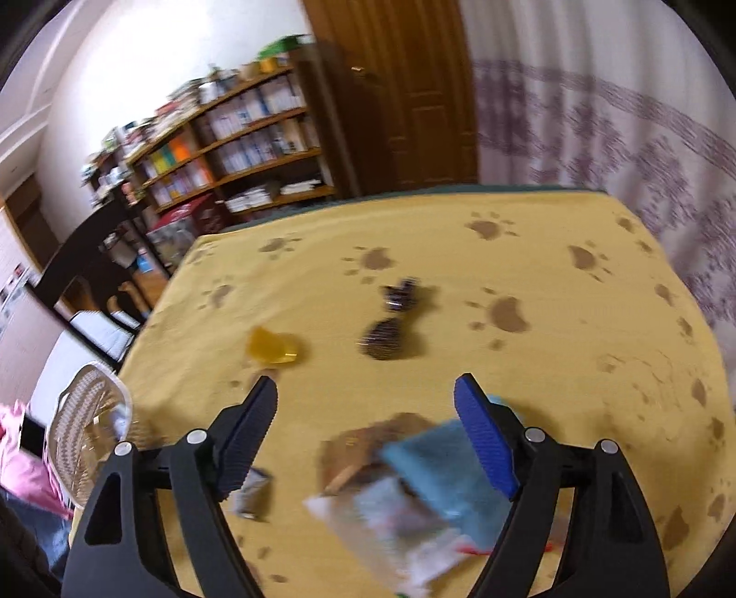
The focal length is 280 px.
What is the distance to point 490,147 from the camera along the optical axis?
1.115 m

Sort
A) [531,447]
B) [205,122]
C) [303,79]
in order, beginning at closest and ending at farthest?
[531,447]
[303,79]
[205,122]

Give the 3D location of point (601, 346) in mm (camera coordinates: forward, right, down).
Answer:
(193, 218, 41)

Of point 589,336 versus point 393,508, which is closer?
point 393,508

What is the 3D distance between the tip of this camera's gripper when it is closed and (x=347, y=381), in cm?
11.9

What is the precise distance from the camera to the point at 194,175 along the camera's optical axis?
5.172 feet

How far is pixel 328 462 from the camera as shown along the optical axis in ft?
0.626

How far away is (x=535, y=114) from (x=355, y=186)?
1215mm

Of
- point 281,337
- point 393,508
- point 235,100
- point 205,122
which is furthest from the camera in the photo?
point 205,122

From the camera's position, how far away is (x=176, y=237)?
155.6cm

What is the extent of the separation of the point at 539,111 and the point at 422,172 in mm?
967

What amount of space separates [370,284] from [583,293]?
238 mm

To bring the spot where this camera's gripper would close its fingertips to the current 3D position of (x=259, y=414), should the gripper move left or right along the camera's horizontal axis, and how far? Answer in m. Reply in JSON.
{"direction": "left", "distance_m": 0.039}

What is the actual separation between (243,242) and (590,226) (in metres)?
0.538

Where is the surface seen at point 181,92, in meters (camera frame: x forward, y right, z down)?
(1.050, -1.095, -1.247)

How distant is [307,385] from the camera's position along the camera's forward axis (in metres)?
0.249

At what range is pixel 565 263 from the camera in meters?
0.265

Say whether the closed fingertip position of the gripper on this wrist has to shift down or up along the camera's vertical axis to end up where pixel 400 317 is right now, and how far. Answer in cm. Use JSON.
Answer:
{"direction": "up", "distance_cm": 2.2}

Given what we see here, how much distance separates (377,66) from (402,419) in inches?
64.01

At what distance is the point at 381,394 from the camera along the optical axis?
0.227 meters

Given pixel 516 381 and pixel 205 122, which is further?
pixel 205 122

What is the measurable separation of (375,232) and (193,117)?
1699 mm

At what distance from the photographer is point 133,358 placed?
309 mm

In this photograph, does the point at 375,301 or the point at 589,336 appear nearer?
the point at 589,336

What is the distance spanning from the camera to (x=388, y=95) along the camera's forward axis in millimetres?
1242

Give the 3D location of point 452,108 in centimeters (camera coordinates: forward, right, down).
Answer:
(123.0, 47.0, -106.0)

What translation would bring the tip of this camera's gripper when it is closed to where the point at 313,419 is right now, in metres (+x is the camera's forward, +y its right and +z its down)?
(0.096, -0.046, 0.063)
